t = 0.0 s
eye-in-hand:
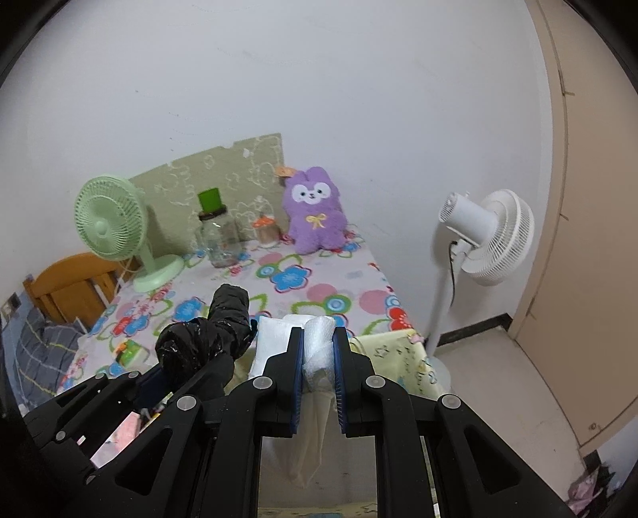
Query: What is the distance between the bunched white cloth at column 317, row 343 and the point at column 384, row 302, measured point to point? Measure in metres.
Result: ~0.310 m
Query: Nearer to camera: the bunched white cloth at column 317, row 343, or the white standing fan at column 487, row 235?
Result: the bunched white cloth
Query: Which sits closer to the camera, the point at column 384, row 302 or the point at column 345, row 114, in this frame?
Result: the point at column 384, row 302
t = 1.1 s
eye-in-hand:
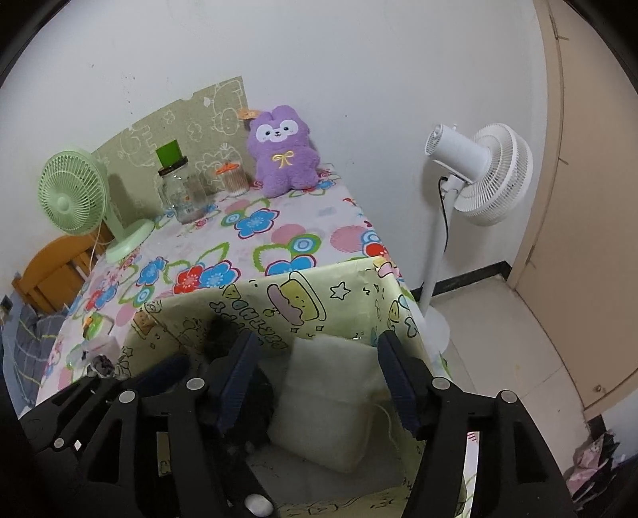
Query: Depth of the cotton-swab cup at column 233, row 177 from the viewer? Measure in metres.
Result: ~0.508 m
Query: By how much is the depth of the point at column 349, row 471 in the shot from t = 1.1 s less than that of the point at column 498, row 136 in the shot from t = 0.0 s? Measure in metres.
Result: 0.440 m
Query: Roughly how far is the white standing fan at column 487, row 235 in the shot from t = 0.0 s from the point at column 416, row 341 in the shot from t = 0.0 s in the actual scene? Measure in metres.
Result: ~0.523 m
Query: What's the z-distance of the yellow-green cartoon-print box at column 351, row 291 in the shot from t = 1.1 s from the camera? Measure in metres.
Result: ~0.162 m
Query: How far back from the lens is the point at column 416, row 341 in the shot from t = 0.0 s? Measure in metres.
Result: ~0.198 m
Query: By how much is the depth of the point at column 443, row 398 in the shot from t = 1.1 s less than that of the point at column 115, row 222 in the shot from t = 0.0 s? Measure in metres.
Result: 0.328 m
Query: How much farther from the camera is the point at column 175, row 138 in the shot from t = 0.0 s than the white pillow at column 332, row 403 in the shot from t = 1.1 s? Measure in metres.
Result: 0.367 m
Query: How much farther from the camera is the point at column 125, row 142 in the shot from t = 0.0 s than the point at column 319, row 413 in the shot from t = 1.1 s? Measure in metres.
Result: 0.334 m
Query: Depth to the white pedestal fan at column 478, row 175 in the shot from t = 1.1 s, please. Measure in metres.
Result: ~0.462 m
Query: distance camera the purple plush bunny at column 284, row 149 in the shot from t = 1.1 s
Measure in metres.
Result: ~0.448 m
